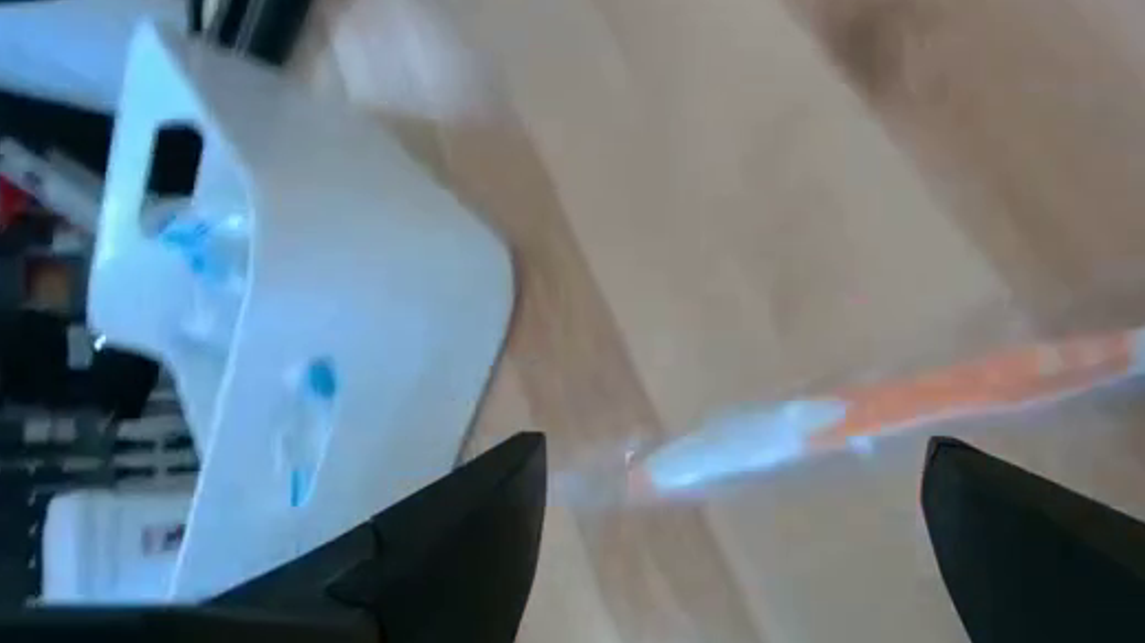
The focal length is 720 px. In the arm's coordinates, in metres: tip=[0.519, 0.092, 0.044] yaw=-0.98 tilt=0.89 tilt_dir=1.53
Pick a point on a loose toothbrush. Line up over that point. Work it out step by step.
Loose toothbrush: pixel (958, 393)
Spot straight below the gripper: (895, 454)
Error right in the image ≈ 0.014 m
Error up in the image ≈ 0.012 m
Image right, in the arm's axes = (cos(yaw), sin(yaw)) = (cos(-0.98), sin(-0.98)) = (0.557, -0.830)
Image up, in the arm's axes = (-sin(yaw), cos(yaw)) = (0.830, 0.557)
Move = error right * image right + error up * image up = 0.014 * (0.557, -0.830) + 0.012 * (0.830, 0.557) = (0.018, -0.005) m
New position = tip + move = (0.519, 0.092) + (0.018, -0.005) = (0.537, 0.087) m
Distance to move = sqrt(0.018^2 + (-0.005)^2) = 0.019 m
Lined up already (within 0.02 m)? 0.019 < 0.02, so yes
